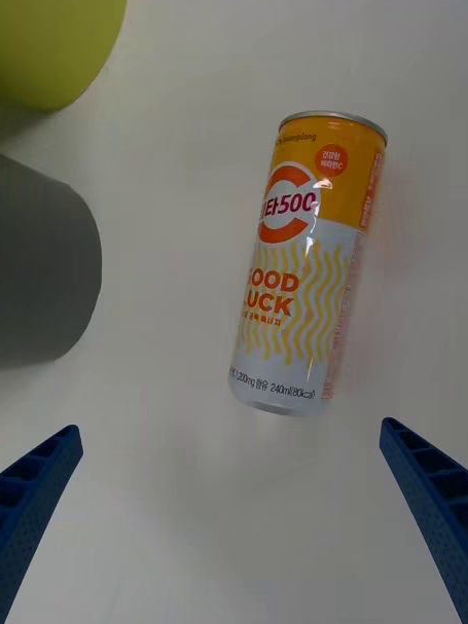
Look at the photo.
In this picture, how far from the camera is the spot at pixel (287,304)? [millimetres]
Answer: Its depth is about 178 millimetres.
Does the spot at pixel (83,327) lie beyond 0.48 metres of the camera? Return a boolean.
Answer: false
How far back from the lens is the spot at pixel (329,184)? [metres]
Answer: 0.173 metres, roughly.
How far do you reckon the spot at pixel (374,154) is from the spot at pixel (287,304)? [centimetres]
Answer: Roughly 7.6 centimetres.
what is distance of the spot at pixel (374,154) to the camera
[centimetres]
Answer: Its depth is about 17.7 centimetres.
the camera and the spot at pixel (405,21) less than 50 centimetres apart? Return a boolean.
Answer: true
